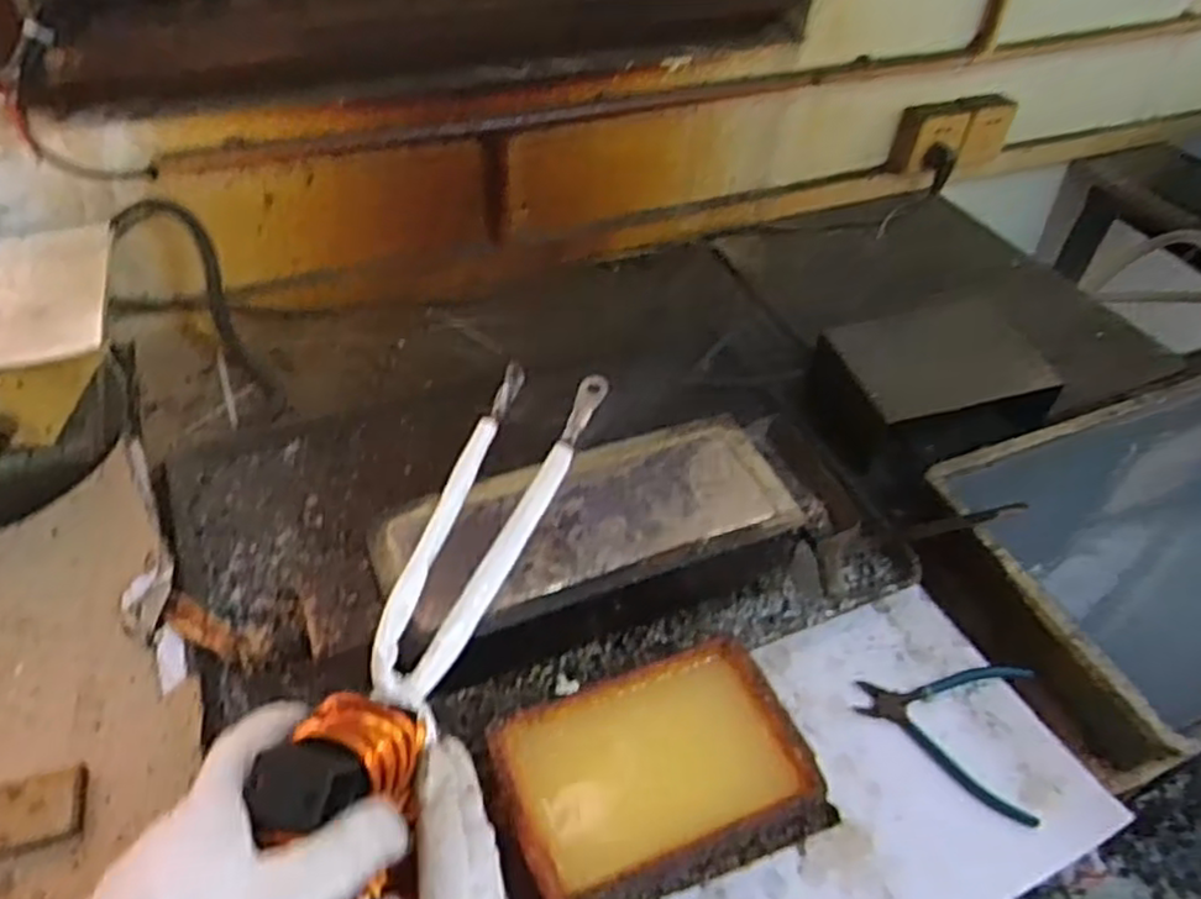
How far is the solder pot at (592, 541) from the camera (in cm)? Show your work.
Opposite edges: (400, 662), (809, 518)
Real size parallel to the image plane ≈ 37.4 cm
Size in pixels = √((809 − 400)² + (662 − 518)²) = 434 px
Focal length ≈ 830 px
Distance from the camera = focal length × real size ÷ size in pixels = 830 × 37.4 ÷ 434 = 71.5 cm
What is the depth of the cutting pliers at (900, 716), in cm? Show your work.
Opposite edges: (855, 682), (1038, 824)
Real size parallel to the image plane ≈ 18.2 cm
Size in pixels = √((1038 − 855)² + (824 − 682)²) = 232 px
Distance from the camera = focal length × real size ÷ size in pixels = 830 × 18.2 ÷ 232 = 65.1 cm
